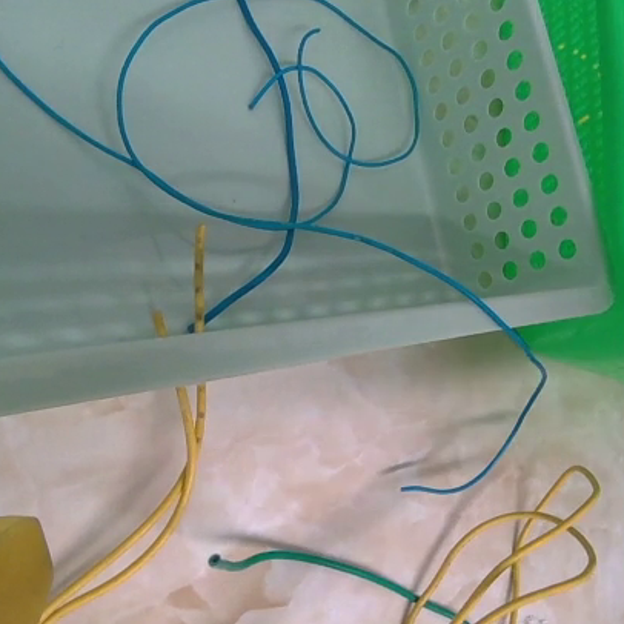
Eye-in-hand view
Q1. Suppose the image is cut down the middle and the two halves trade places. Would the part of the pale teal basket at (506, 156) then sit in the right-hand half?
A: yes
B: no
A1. B

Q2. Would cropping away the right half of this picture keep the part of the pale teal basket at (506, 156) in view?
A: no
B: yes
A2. A

